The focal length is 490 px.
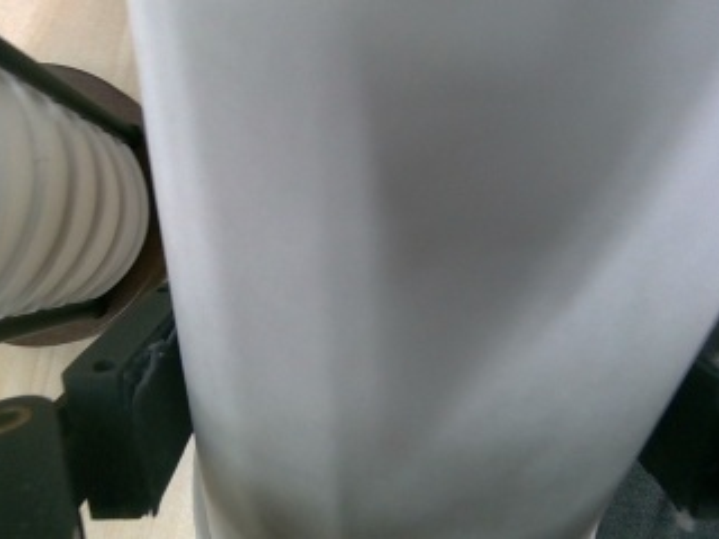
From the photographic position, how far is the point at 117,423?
2.39 inches

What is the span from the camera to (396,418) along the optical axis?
5.4 cm

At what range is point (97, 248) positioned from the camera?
0.150 meters

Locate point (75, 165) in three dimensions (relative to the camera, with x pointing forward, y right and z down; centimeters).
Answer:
(13.5, -8.1, -3.0)

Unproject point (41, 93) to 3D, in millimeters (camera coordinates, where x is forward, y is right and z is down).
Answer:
(125, -84, -47)

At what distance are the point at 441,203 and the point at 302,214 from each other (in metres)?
0.013

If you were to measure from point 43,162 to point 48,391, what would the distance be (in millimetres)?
108

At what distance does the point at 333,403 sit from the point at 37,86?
121 mm

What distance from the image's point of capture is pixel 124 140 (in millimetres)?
167

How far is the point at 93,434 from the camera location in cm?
6.1

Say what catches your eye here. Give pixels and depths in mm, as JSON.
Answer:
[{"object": "cup", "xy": [434, 270], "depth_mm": 47}]

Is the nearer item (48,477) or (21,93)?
(48,477)

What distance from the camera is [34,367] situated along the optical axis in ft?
0.614

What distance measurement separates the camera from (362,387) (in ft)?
0.173

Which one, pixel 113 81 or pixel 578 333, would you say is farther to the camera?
pixel 113 81

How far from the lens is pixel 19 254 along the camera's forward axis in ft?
0.391

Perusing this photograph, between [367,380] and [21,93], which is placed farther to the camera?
[21,93]
